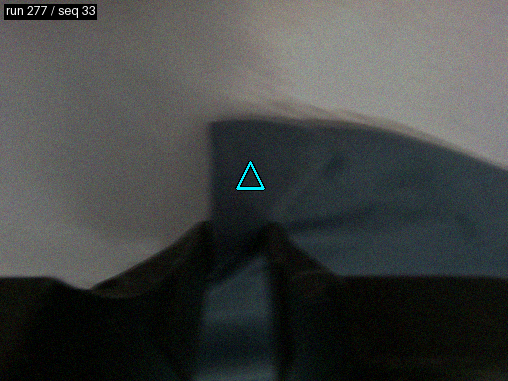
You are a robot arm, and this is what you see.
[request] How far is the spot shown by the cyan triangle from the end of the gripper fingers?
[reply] 3.0 centimeters
